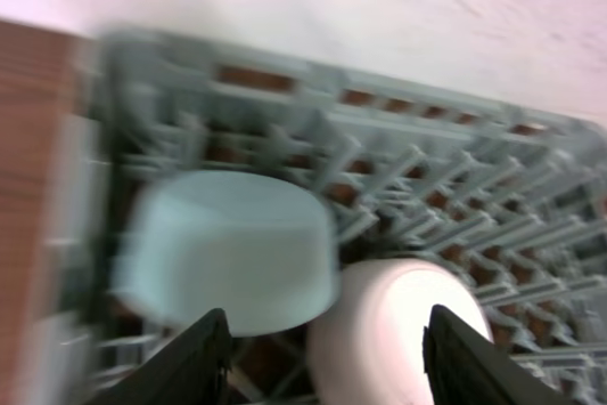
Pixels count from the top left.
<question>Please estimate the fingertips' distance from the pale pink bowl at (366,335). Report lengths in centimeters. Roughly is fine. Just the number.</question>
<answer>11</answer>
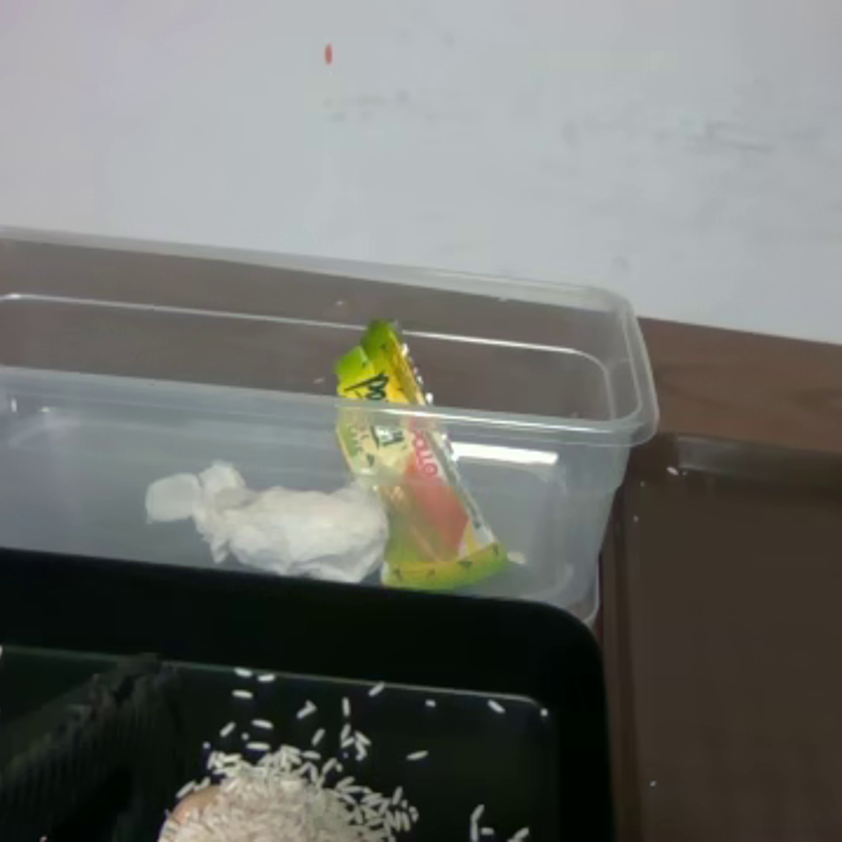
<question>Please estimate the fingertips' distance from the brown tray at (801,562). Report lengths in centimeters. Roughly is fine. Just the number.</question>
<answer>31</answer>
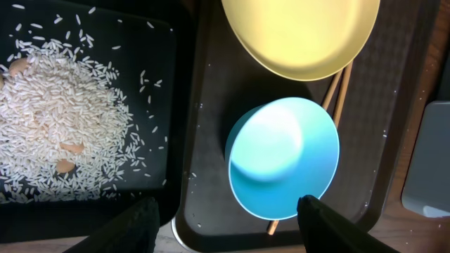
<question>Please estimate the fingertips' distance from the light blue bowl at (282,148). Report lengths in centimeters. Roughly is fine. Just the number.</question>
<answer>18</answer>
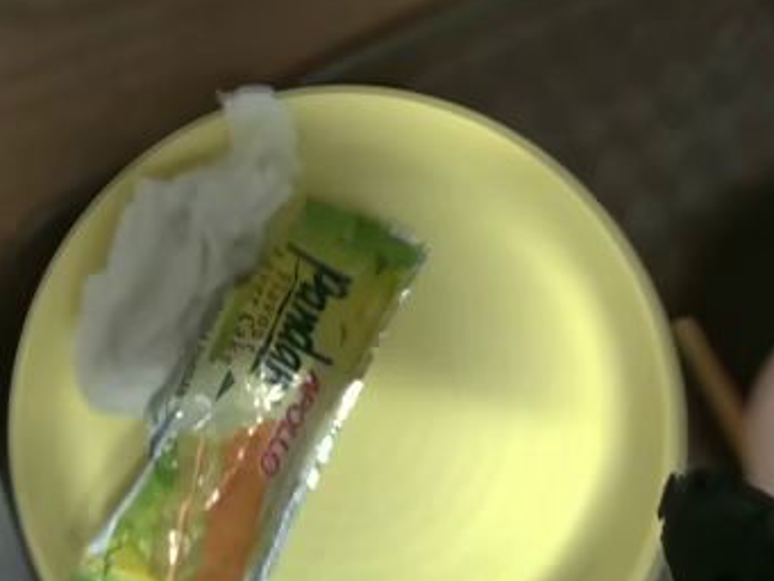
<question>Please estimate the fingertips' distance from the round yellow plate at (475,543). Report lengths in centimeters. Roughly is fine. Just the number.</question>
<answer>13</answer>
